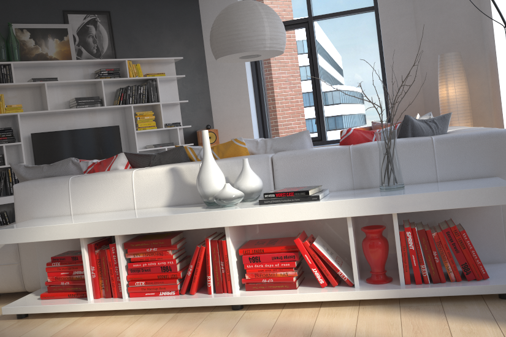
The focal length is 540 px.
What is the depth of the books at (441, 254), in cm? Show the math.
Edge pixels: (430, 226), (454, 282)
Physical span ≈ 27.7 cm
Span in the image = √((454 − 430)² + (282 − 226)²) = 61 px
Distance = focal length × physical span ÷ span in the image = 540 × 27.7 ÷ 61 = 245.2 cm
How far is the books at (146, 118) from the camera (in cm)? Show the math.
Edge pixels: (135, 119), (154, 117)
Physical span ≈ 26.3 cm
Span in the image = √((154 − 135)² + (119 − 117)²) = 19 px
Distance = focal length × physical span ÷ span in the image = 540 × 26.3 ÷ 19 = 747.5 cm
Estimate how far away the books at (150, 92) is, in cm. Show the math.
Edge pixels: (151, 79), (151, 102)
Physical span ≈ 31.4 cm
Span in the image = 102 − 79 = 23 px
Distance = focal length × physical span ÷ span in the image = 540 × 31.4 ÷ 23 = 737.2 cm
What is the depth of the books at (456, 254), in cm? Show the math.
Edge pixels: (440, 222), (472, 280)
Physical span ≈ 30.5 cm
Span in the image = √((472 − 440)² + (280 − 222)²) = 66 px
Distance = focal length × physical span ÷ span in the image = 540 × 30.5 ÷ 66 = 249.5 cm
